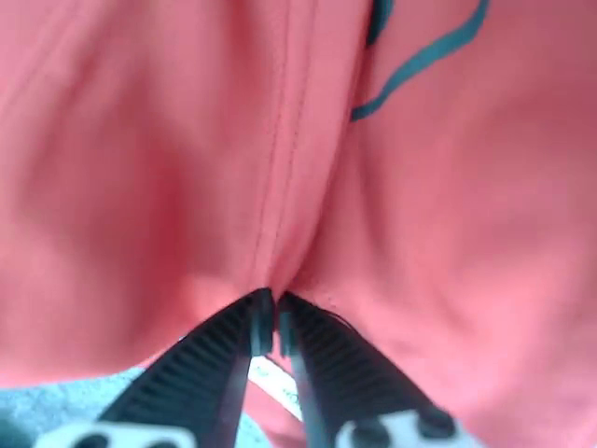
Need the farther of the spot at (160, 42) and the spot at (196, 430) from the camera.

The spot at (160, 42)

The spot at (215, 91) — depth? [millimetres]

115 millimetres

Between the spot at (196, 430) and the spot at (222, 377), how far is it? [millimetres]

15 millimetres

Determine whether the spot at (247, 74) is located at a distance greater than 200 millimetres from the camera. Reply YES or NO.

NO

how about the spot at (222, 377), is it farther than 48 millimetres from the camera
Reply YES or NO.

YES

70 millimetres — is the spot at (74, 211) closer than that to the camera? Reply YES or NO.

NO

What is the Euclidean distance between the spot at (74, 211) and the spot at (247, 74)? [millimetres]

61 millimetres

